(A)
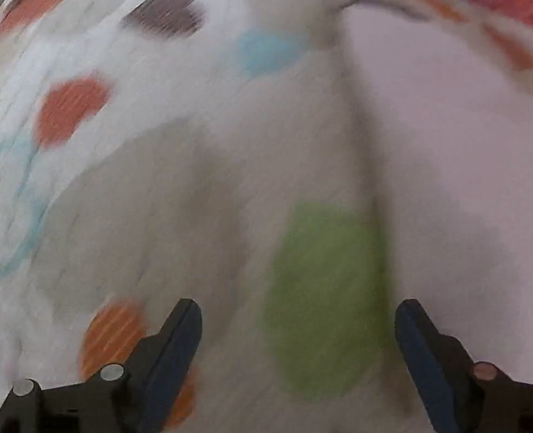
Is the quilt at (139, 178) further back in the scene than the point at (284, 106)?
nope
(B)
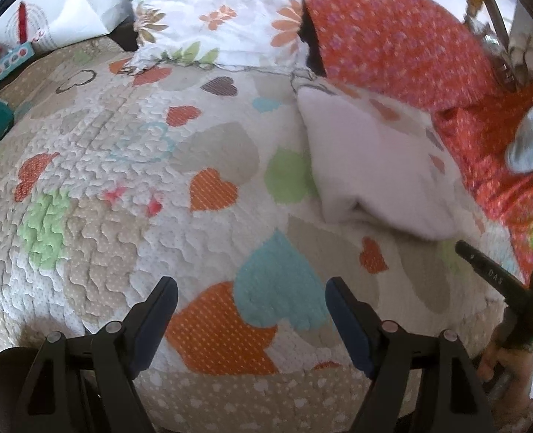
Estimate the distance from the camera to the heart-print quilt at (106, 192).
21.0cm
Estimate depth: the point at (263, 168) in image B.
27.8cm
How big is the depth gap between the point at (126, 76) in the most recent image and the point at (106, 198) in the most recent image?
15.3cm
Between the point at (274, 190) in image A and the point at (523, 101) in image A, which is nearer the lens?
the point at (274, 190) in image A
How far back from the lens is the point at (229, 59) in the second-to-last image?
21.5cm
